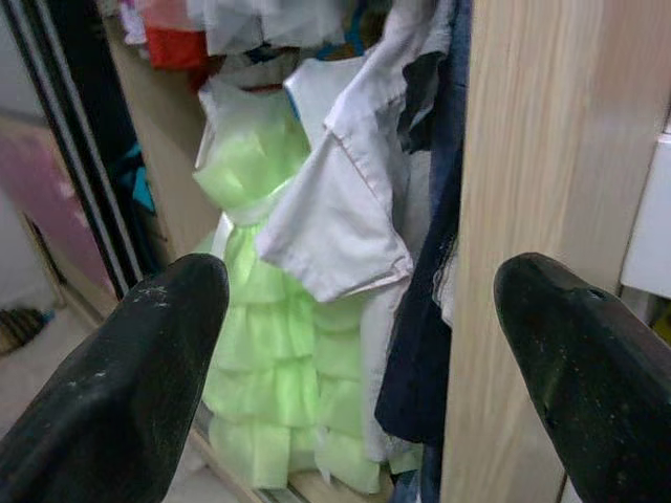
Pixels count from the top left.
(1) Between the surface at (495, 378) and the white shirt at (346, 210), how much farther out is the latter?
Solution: 204 millimeters.
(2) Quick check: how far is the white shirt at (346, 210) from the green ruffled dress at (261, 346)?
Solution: 294 millimeters.
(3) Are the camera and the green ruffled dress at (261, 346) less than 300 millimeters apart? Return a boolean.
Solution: False
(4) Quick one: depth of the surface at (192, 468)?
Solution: 856 millimeters.
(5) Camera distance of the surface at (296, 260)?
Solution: 460 millimeters.
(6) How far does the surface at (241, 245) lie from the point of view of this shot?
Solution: 628 millimeters.
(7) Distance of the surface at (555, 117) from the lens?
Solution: 155 millimeters.
